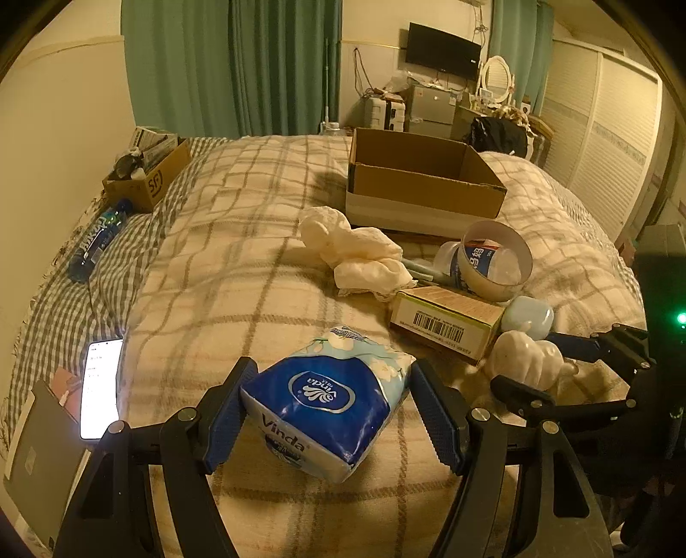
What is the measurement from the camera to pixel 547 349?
0.439 ft

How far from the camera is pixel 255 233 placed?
25.3 centimetres

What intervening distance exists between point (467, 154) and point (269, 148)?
36.7 centimetres

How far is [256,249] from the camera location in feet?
0.717

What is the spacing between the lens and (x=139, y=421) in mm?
115

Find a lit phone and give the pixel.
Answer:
(100,386)

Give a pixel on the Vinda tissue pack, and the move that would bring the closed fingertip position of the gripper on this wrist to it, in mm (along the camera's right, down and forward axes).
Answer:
(329,407), offset (-1, 4, -46)

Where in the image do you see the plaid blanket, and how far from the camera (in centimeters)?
[222,274], 20.1 centimeters

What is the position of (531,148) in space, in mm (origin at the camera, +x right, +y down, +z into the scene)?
(1885, -1373, 1680)

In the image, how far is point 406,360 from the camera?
113 mm

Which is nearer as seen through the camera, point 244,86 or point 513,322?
point 513,322

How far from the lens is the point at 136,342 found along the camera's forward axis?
0.158 meters

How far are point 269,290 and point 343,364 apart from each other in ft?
0.310

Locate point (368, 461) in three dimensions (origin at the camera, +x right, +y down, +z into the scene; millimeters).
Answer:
(18, 83, 111)

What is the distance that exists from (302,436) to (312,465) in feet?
0.045

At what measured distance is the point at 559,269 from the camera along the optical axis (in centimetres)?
20.8

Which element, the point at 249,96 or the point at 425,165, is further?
the point at 249,96

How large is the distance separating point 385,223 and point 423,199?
0.061 m

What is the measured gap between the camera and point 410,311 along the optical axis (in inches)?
6.86

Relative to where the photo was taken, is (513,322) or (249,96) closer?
(513,322)
